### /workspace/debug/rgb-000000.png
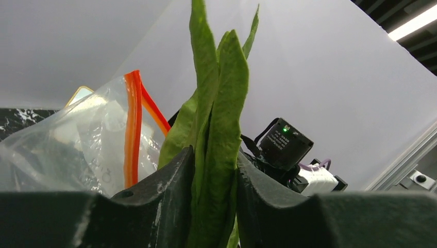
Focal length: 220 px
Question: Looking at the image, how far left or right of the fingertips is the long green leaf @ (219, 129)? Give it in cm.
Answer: 0.4 centimetres to the right.

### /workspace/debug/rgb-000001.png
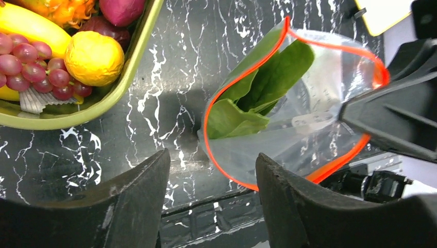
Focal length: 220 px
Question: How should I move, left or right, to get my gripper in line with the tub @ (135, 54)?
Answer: Left.

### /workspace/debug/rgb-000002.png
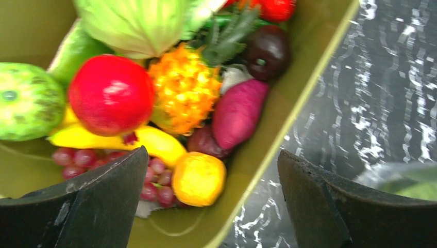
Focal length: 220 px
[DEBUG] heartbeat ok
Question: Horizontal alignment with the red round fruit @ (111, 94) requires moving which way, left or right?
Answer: Left.

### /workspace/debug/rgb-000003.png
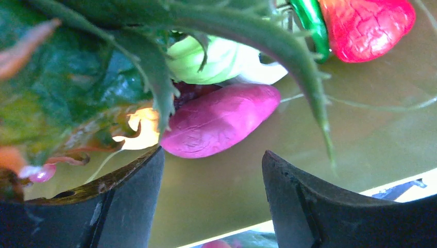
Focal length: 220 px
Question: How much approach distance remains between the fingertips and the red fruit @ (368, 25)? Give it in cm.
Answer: Around 7.2 centimetres.

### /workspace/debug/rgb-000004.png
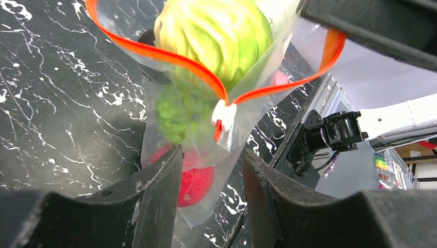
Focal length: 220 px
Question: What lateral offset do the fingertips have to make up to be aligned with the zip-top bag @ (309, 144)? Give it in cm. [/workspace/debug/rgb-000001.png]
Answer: 8.0 centimetres to the right.

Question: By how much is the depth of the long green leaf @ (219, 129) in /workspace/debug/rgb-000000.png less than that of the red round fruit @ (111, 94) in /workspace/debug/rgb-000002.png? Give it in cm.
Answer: 5.8 centimetres.

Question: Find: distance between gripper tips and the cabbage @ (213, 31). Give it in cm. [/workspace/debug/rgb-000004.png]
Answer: Around 7.8 centimetres.

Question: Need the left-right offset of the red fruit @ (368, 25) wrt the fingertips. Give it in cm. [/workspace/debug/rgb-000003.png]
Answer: 10.9 centimetres to the right.

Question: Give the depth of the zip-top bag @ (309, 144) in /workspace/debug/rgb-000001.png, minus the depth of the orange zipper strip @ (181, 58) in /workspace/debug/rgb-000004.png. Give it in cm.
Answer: 5.4 centimetres.

